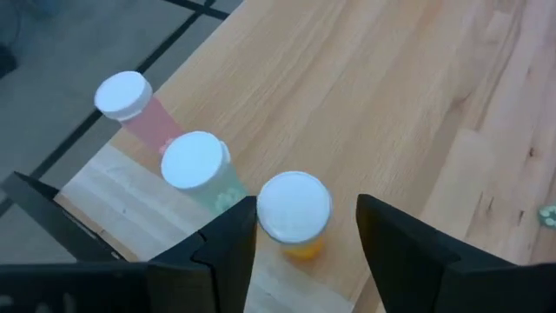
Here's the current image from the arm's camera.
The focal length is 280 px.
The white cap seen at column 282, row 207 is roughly 2.5 cm across.
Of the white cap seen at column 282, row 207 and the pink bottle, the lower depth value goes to the white cap.
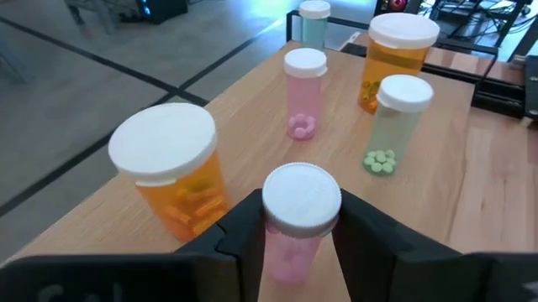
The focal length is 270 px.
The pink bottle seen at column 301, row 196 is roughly 2.2 cm across.
